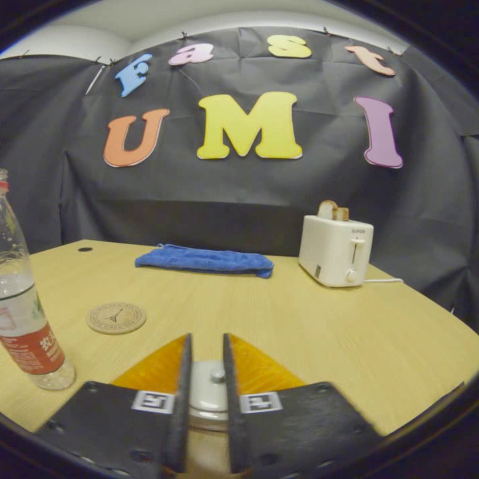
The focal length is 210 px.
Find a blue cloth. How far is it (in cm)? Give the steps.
Pixel: (174, 257)
Edges: (144, 254), (273, 266)
Size in pixels = √((273 - 144)² + (266 - 254)²) = 130 px
Actual size ≈ 35.2 cm
Distance = focal length × actual size / size in pixels = 210 × 35.2 / 130 = 56.9 cm
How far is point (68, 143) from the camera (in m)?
0.836
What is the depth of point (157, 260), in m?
0.554
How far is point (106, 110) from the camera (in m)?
0.794
